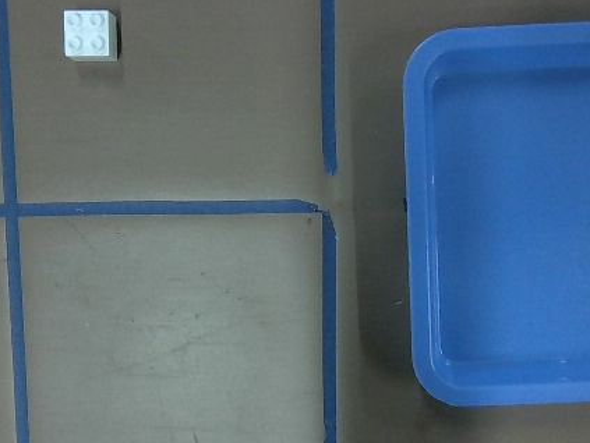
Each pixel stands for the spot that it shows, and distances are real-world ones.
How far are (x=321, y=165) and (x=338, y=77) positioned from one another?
65 millimetres

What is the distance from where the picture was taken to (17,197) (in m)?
0.493

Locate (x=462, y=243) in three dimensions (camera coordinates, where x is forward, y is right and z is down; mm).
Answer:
(481, 125, 16)

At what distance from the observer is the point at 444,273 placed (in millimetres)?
483

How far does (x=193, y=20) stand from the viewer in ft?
1.577

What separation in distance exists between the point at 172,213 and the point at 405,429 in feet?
0.800

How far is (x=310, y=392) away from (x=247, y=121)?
0.211m

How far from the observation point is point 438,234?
48.1cm

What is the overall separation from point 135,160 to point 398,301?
0.735 feet

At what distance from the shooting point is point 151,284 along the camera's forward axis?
49.3 cm

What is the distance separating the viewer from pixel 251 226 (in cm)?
48.8

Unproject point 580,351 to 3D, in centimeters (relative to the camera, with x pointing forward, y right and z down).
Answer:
(48.2, 21.6, 9.9)

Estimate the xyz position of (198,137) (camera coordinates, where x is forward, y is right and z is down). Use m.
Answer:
(0.486, -0.072, -0.063)

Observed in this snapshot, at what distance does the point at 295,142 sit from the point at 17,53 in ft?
0.707

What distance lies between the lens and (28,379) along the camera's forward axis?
501 millimetres

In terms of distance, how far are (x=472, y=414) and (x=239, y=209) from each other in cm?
23.8

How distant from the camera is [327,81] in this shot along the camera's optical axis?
18.87 inches

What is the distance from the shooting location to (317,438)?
1.628 feet
